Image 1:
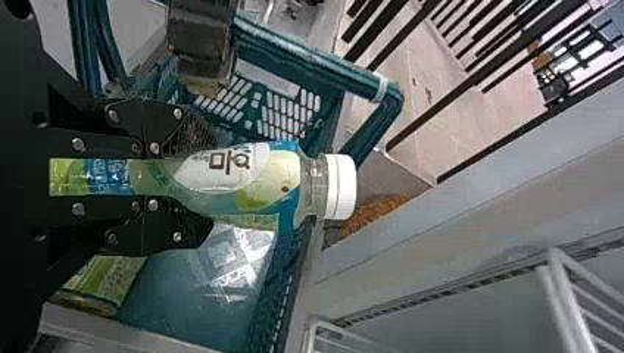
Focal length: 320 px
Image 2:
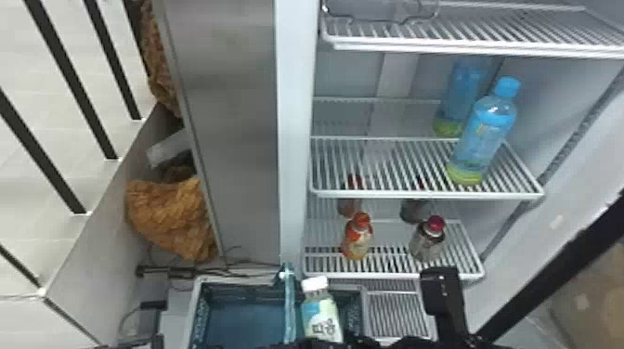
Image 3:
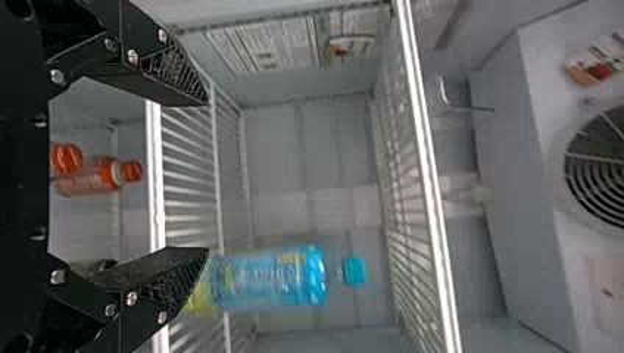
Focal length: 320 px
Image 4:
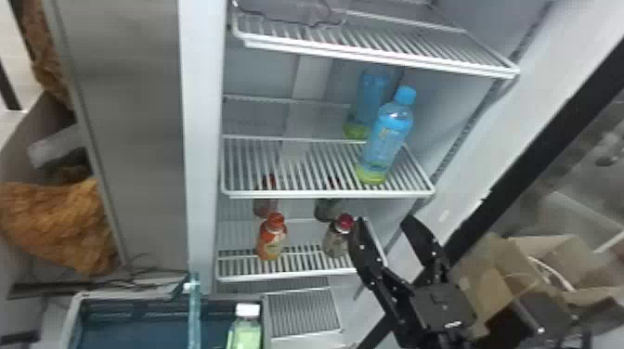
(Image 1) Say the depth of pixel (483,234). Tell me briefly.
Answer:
About 24.3 cm.
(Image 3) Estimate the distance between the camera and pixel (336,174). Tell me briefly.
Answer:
About 67.0 cm from the camera.
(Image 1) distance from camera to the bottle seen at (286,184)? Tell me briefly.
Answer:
15.2 cm, roughly.
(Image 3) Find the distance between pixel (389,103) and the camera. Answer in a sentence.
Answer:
It's 48.5 cm away.
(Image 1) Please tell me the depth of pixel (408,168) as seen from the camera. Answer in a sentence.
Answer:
I'd estimate 122.9 cm.
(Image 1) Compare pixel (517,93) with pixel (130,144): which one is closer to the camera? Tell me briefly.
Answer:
Pixel (130,144), it seems.
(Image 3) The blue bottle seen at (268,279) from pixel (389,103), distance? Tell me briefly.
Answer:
Close to 30.9 cm.
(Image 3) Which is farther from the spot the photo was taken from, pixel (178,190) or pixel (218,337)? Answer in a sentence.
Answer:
I'd go with pixel (218,337).
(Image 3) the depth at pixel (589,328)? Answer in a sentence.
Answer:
It's 40.6 cm away.
